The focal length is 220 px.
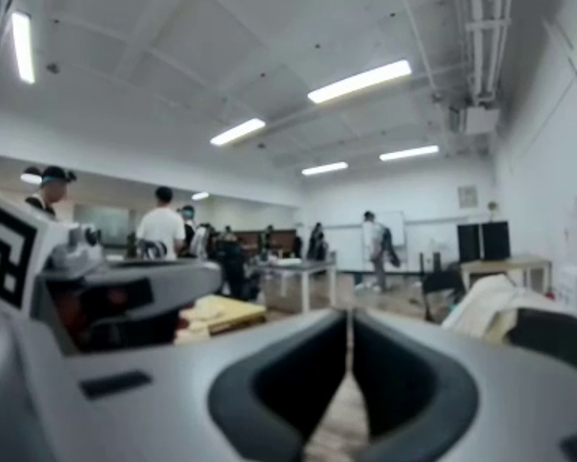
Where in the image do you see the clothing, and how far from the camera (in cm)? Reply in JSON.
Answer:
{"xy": [492, 303], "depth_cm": 30.1}

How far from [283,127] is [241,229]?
4.35m

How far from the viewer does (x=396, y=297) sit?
371.5 centimetres

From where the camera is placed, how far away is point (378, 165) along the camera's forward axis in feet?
18.87

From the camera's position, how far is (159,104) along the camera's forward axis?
13.074 feet

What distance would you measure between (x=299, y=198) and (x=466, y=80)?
5.64 meters

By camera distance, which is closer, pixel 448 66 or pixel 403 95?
pixel 448 66

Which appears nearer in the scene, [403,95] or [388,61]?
[388,61]

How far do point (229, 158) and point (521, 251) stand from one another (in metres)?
6.53

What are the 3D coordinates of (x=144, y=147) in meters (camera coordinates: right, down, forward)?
(-2.928, -1.534, 4.138)

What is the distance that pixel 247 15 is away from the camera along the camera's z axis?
2045mm

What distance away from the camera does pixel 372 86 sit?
2.90m

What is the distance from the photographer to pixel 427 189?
4928 millimetres

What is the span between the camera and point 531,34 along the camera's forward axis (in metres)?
0.74

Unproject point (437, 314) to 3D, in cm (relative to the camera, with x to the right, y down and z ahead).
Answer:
(198.9, 123.8, 258.9)

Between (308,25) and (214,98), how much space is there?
2361mm

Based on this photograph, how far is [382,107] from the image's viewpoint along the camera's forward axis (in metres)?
3.46

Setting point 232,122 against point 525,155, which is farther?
point 232,122
